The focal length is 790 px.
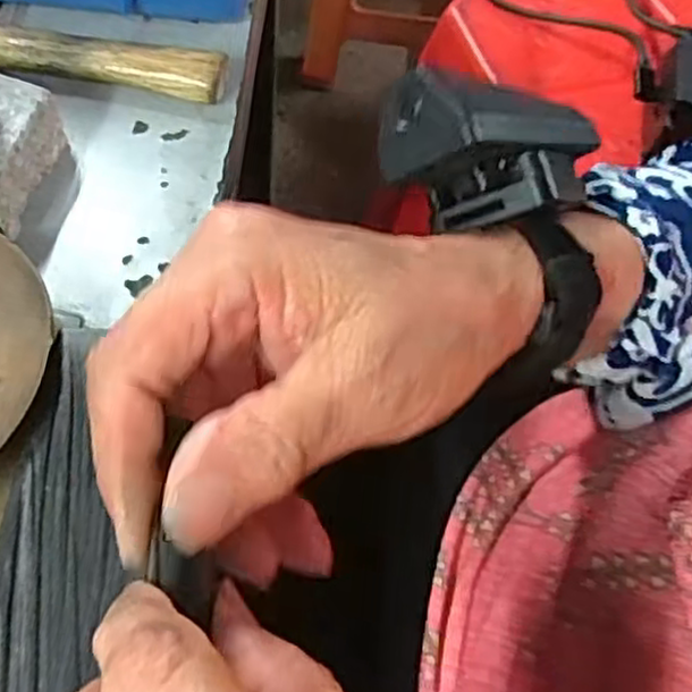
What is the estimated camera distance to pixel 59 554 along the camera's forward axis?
0.215 metres

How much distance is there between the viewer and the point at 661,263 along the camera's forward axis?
0.265 meters

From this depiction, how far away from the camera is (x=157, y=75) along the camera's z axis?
1.032 ft

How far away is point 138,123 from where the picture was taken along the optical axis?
0.317 metres

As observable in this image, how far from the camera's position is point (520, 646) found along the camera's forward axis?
0.949ft

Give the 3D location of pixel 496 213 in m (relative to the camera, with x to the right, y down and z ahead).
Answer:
(0.038, -0.039, 0.233)

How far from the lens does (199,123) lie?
0.320 metres

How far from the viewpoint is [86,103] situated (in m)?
0.322

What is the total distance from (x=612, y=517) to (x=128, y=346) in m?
0.176

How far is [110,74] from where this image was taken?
0.317 m

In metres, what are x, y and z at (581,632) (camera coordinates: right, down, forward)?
(0.062, 0.080, 0.267)

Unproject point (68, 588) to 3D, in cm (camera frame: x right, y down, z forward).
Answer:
(-7.6, 6.4, 21.1)

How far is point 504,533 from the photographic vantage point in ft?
1.117
